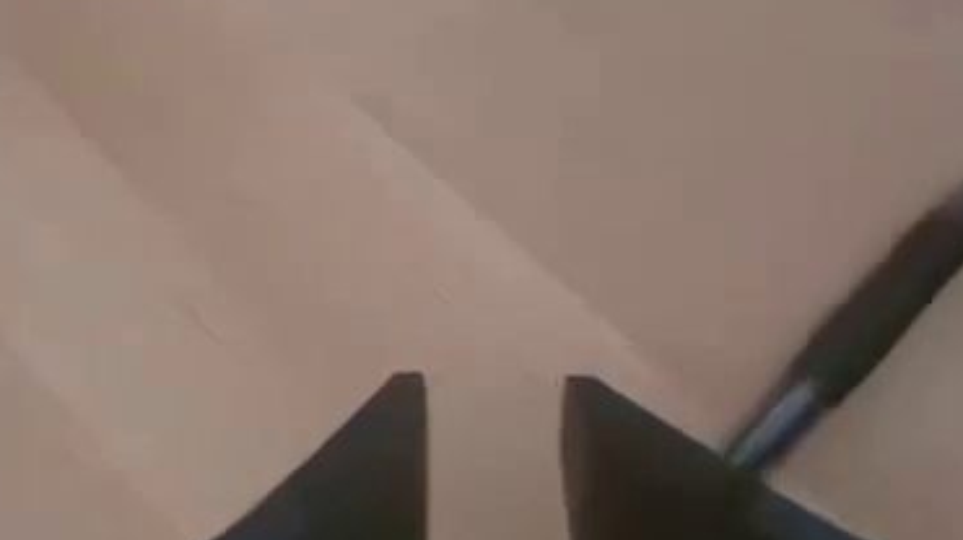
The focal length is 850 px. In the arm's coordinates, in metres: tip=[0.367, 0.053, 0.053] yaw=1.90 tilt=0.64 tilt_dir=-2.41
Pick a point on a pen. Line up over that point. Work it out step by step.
Pen: pixel (876, 312)
Where the gripper would land: (574, 427)
Offset right in the image ≈ 0.057 m
Offset up in the image ≈ 0.021 m
Image right, in the arm's axes = (cos(yaw), sin(yaw)) = (cos(1.90), sin(1.90)) = (-0.323, 0.946)
Image up, in the arm's axes = (-sin(yaw), cos(yaw)) = (-0.946, -0.323)
Move = offset right · image right + offset up · image up = 0.057 · (-0.323, 0.946) + 0.021 · (-0.946, -0.323) = (-0.038, 0.047) m
Target = tip + move = (0.367, 0.053) + (-0.038, 0.047) = (0.329, 0.100) m
Distance to move = √((-0.038)² + 0.047²) = 0.060 m
Lined up to begin with (within 0.02 m)? 0.060 ≥ 0.02, so no
